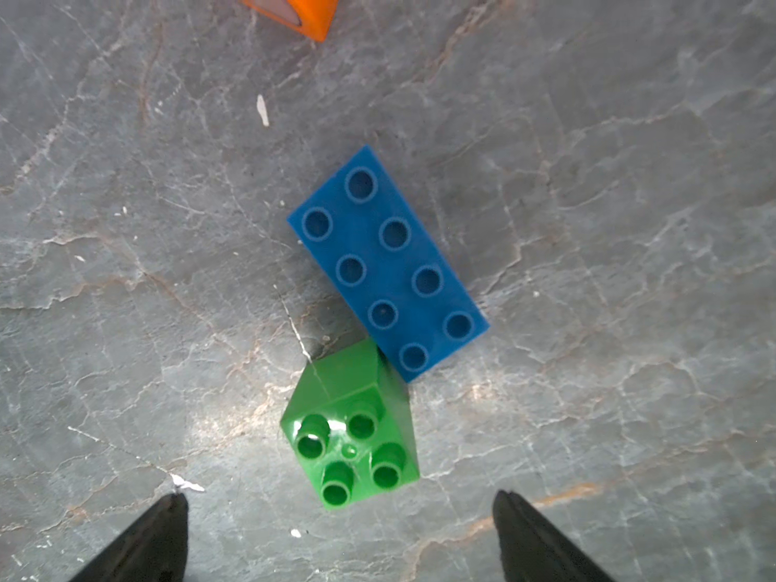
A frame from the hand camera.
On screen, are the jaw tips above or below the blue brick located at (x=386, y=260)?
below
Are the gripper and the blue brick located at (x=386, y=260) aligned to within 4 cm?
nope
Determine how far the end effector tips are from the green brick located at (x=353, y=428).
0.8 in
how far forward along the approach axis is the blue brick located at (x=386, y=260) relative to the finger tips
1.5 in
